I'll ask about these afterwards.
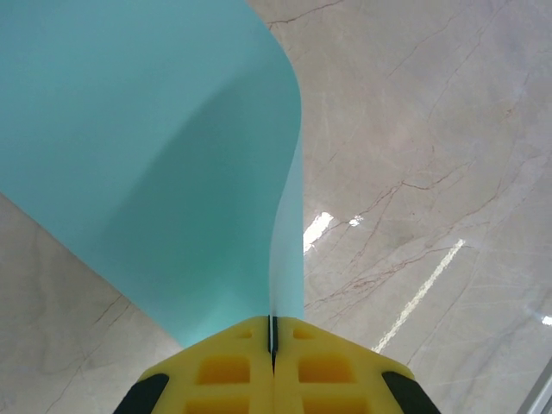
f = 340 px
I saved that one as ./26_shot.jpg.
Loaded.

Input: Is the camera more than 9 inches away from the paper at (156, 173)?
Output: No.
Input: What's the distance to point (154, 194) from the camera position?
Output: From the viewpoint of this photo, point (154, 194) is 4.5 inches away.
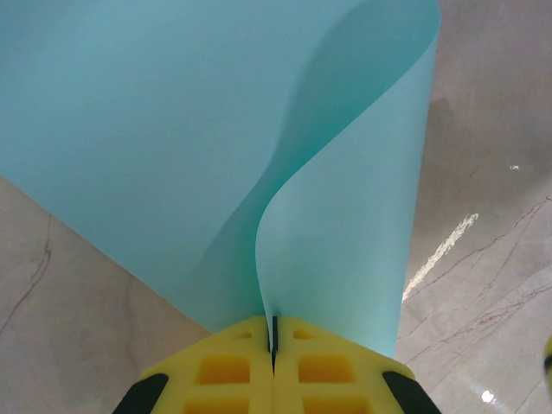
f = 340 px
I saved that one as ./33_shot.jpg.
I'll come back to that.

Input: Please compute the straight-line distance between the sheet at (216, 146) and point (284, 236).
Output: Measured in 3D, the distance from the sheet at (216, 146) to point (284, 236) is 1.1 inches.
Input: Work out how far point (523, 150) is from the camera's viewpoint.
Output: Point (523, 150) has a depth from the camera of 4.5 inches.
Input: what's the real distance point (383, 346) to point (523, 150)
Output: Measured in 3D, the distance from point (383, 346) to point (523, 150) is 3.2 inches.
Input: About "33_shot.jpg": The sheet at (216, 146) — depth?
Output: Measured from the camera, the sheet at (216, 146) is 3.1 inches away.
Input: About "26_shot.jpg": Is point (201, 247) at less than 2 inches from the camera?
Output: No.
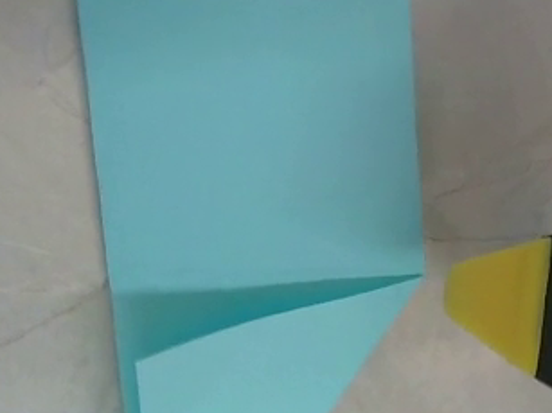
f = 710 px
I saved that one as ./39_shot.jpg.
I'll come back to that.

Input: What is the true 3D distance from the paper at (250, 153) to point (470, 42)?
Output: The straight-line distance between the paper at (250, 153) and point (470, 42) is 4.1 inches.
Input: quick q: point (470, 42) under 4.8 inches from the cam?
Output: No.
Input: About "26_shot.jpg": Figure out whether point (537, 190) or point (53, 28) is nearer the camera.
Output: Of point (53, 28) and point (537, 190), the shallower in depth is point (53, 28).
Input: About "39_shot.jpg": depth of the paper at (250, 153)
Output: The paper at (250, 153) lies at roughly 8.7 inches from the camera.
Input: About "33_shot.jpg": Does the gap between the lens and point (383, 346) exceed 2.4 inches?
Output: Yes.
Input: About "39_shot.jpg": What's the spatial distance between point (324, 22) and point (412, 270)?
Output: Measured in 3D, the distance from point (324, 22) to point (412, 270) is 3.4 inches.
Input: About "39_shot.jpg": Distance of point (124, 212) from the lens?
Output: Point (124, 212) lies at roughly 8.3 inches from the camera.
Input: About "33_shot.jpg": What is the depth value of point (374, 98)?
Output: Point (374, 98) appears at a camera distance of 3.6 inches.
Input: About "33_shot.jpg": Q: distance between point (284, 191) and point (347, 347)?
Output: The segment joining point (284, 191) and point (347, 347) has a length of 1.6 inches.
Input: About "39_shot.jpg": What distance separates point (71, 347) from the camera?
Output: Point (71, 347) sits 8.1 inches from the camera.
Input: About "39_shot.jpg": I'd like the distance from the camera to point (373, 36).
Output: The camera is separated from point (373, 36) by 8.8 inches.
